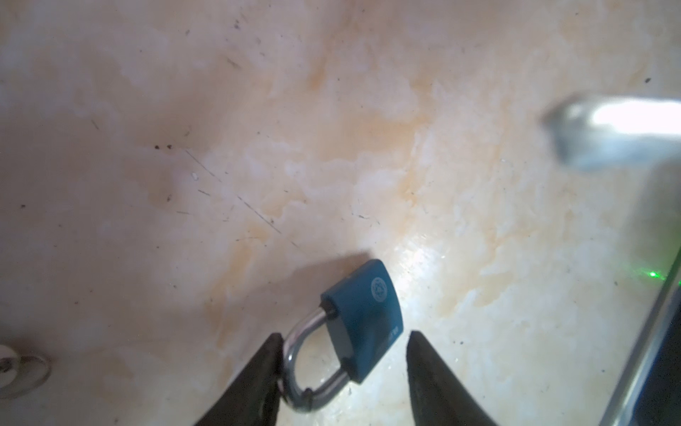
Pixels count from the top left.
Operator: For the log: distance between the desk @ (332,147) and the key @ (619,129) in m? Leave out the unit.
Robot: 0.182
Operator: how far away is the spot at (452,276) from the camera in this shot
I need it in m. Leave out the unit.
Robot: 0.133
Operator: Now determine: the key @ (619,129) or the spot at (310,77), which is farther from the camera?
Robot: key @ (619,129)
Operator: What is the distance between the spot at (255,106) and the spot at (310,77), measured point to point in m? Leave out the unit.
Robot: 0.031
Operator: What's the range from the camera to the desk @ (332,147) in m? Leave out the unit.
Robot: 0.124
